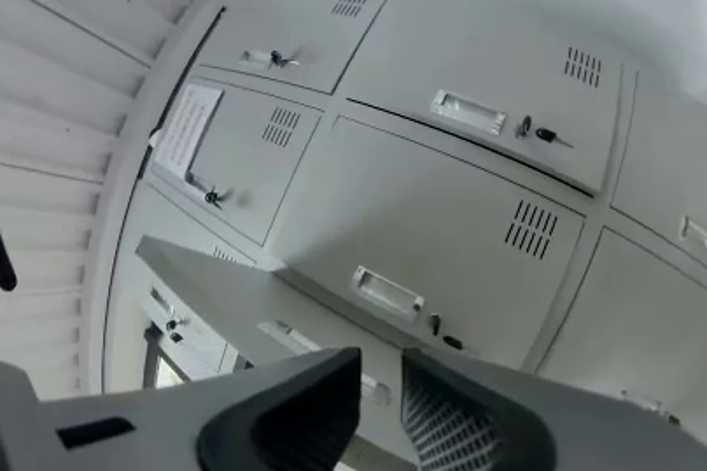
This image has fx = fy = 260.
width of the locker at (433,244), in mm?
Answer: 252 millimetres
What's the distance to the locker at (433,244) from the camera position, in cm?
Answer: 36.7 centimetres
